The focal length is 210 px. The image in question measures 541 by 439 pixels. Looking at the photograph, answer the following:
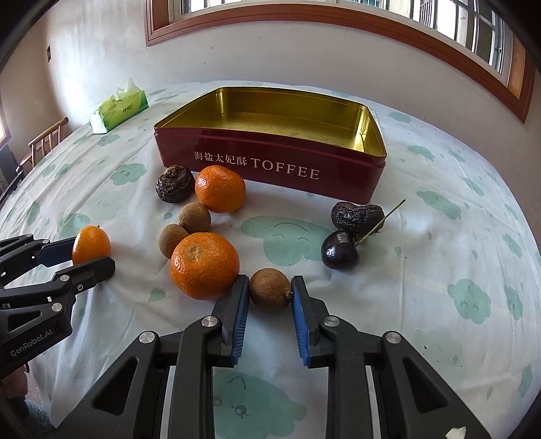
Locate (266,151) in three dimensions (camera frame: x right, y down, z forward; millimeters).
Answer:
(-3, -65, 166)

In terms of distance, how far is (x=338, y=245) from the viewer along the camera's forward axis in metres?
0.127

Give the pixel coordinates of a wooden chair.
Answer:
[44, 142]

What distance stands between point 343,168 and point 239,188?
0.279 feet

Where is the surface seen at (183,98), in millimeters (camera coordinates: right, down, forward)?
(-215, -324, 410)

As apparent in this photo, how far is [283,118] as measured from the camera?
0.296 m

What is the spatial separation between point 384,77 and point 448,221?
20.88 inches

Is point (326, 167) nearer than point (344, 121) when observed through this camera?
Yes

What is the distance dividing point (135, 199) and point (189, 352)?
17.9 cm

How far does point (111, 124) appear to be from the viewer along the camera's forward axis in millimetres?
313

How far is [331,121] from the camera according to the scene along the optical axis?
278 millimetres

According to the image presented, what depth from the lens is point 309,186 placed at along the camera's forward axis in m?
0.182

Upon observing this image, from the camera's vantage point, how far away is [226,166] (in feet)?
0.624

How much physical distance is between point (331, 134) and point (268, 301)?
25.6cm

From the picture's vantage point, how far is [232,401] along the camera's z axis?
0.084 m

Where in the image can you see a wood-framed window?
(338,20)

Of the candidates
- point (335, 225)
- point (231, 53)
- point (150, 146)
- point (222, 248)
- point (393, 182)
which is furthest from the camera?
point (231, 53)

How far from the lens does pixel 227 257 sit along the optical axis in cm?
11.2
